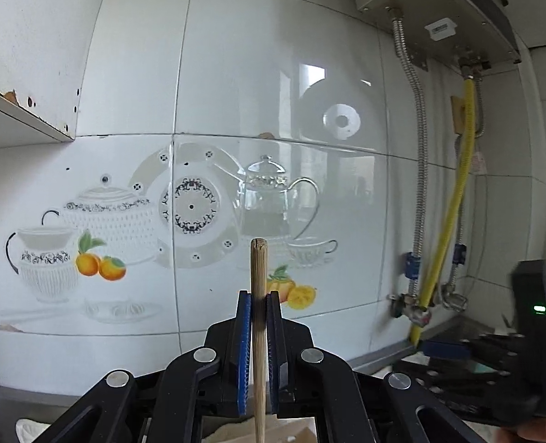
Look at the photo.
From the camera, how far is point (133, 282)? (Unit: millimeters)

307

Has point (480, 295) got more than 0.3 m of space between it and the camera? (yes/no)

yes

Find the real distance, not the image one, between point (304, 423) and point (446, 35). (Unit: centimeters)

61.1

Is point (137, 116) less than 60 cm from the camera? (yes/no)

yes

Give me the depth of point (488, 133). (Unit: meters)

0.503

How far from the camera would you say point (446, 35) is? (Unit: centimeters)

32.7

